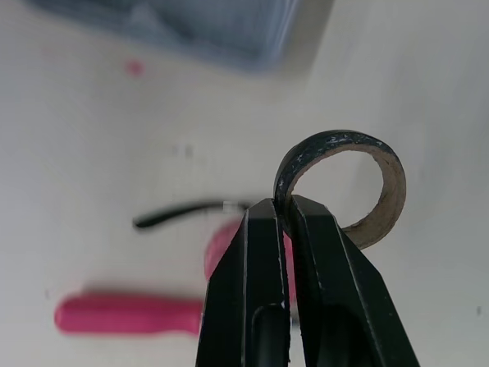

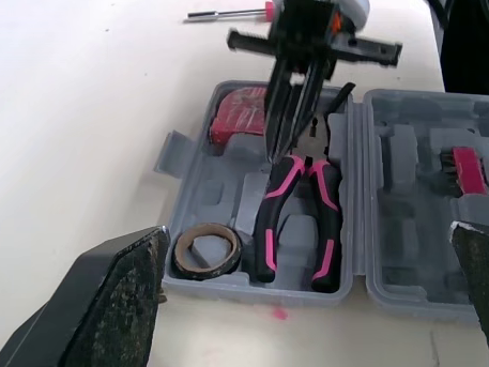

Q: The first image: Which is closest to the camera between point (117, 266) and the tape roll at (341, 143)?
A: the tape roll at (341, 143)
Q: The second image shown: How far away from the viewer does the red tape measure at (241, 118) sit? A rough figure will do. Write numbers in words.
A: thirty-four centimetres
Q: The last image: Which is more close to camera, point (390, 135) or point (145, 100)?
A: point (390, 135)
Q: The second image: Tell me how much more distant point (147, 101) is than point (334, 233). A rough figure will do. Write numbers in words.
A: thirteen centimetres
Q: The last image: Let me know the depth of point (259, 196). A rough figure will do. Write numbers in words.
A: twenty-nine centimetres
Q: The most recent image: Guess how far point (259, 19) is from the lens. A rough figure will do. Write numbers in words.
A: forty-seven centimetres
